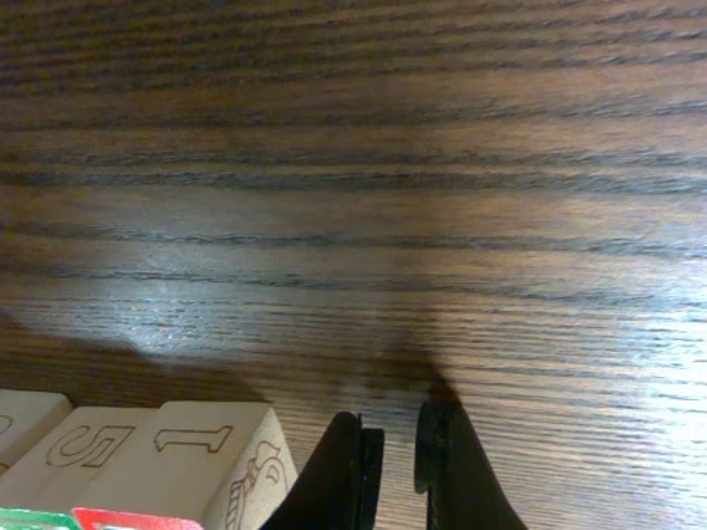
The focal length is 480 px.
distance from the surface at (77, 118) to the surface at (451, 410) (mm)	89
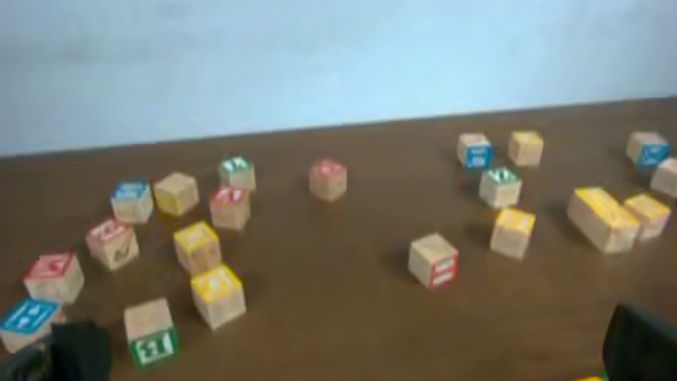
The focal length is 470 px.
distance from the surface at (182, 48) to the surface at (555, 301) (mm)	494
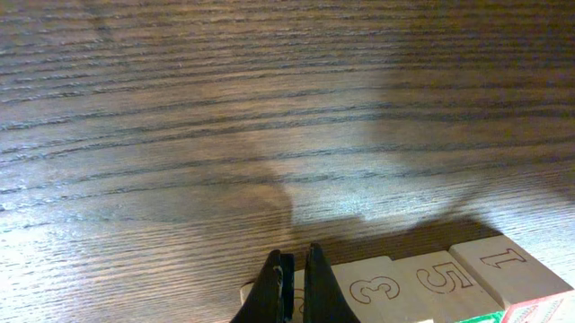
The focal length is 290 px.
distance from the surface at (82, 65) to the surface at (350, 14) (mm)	67
